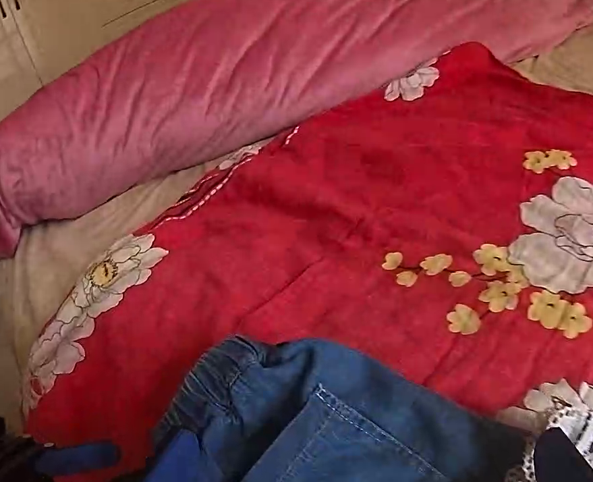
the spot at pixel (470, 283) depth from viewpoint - 263 mm
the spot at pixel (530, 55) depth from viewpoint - 634 mm
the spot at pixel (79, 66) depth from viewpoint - 451 mm
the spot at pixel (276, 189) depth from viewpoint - 406 mm
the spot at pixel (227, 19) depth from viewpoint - 474 mm
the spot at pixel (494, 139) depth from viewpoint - 367 mm
